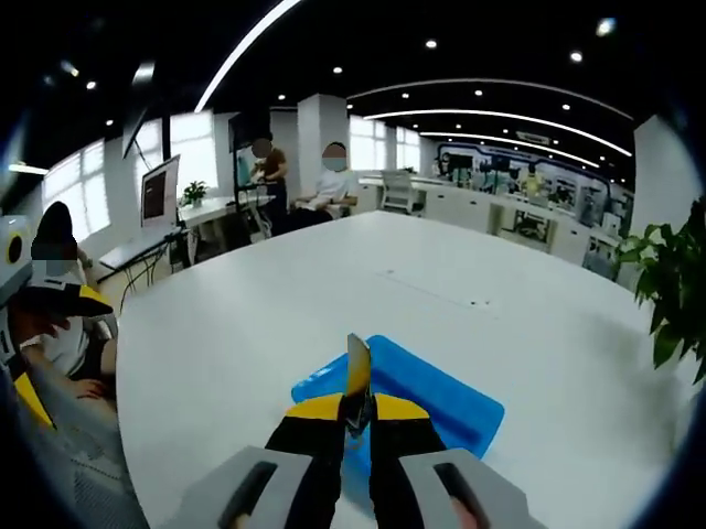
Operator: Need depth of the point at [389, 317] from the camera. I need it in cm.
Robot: about 38.0 cm
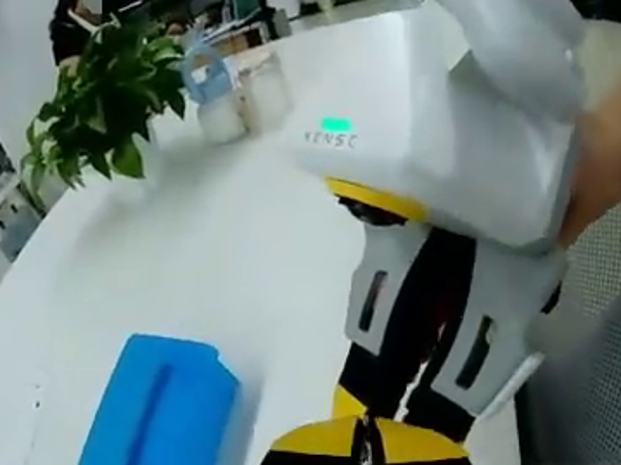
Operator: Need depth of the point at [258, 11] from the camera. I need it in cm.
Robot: about 168.2 cm
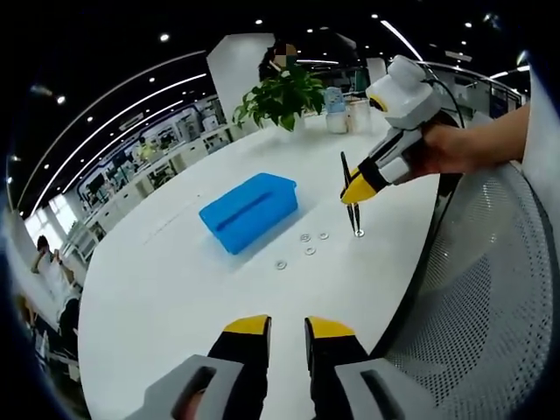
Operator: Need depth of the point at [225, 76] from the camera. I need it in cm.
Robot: about 225.1 cm
